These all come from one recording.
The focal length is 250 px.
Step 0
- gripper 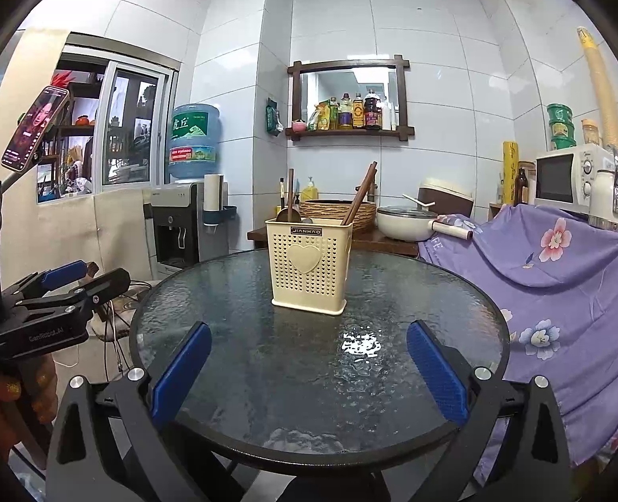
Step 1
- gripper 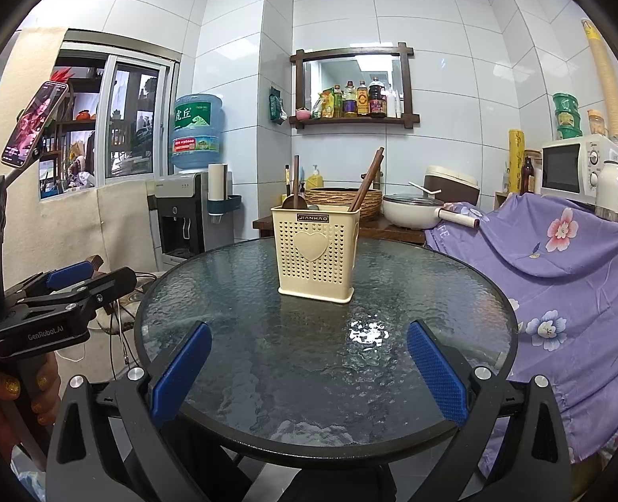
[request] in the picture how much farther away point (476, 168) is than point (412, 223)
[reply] 0.178 metres.
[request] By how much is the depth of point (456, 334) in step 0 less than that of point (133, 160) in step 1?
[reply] 0.662 metres.
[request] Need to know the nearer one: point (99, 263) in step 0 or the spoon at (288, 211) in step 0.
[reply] The spoon at (288, 211) in step 0.
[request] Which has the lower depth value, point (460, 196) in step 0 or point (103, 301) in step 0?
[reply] Point (103, 301) in step 0.
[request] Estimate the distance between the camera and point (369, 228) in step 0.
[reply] 1.169 metres.
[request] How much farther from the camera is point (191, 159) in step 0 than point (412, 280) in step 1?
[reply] 0.514 metres.
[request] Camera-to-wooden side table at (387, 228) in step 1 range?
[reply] 0.997 metres.
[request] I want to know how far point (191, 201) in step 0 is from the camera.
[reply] 0.989 metres.
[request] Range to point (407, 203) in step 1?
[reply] 0.913 metres.
